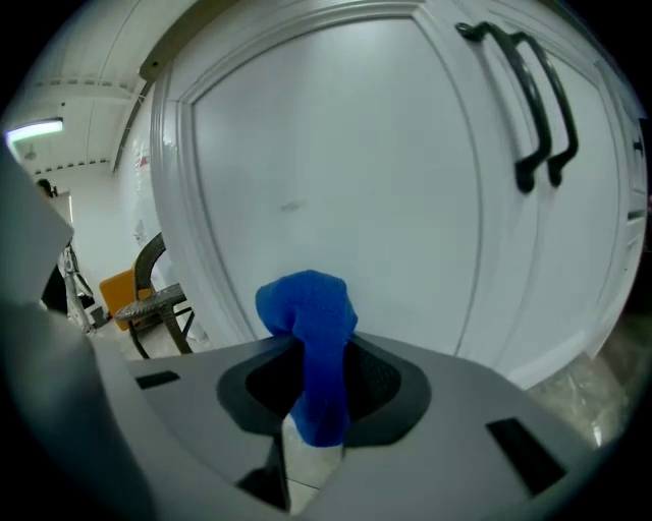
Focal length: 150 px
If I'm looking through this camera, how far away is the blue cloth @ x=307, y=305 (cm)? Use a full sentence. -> The blue cloth @ x=307, y=305 is at a depth of 8.9 cm.
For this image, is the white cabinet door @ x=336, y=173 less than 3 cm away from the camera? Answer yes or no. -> no
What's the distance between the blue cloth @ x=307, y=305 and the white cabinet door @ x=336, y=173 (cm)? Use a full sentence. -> The vector from the blue cloth @ x=307, y=305 to the white cabinet door @ x=336, y=173 has a length of 7.7 cm.
